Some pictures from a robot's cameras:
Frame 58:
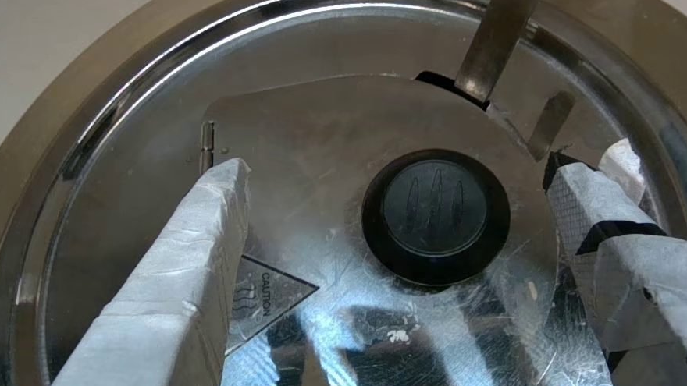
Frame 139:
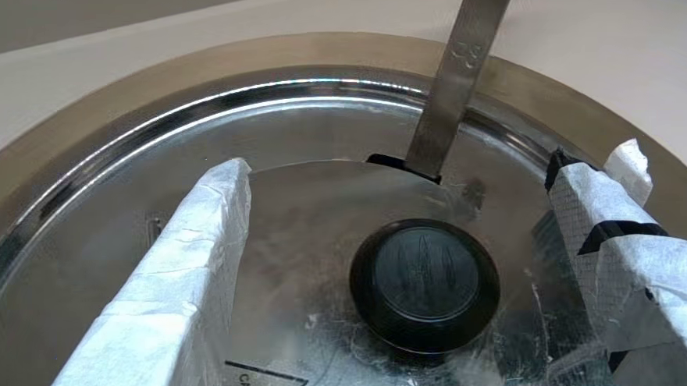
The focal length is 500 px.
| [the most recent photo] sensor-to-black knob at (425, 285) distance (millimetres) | 149 |
